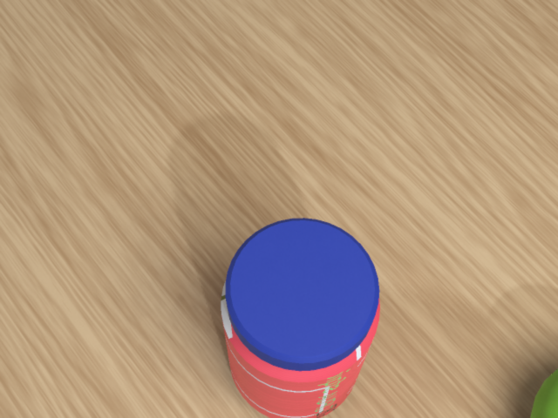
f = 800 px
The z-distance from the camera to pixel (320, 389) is 31.7 centimeters.
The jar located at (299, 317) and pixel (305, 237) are 3.2 centimeters apart.
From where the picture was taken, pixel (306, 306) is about 29.3 centimeters away.
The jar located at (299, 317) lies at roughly 29.2 centimeters from the camera.
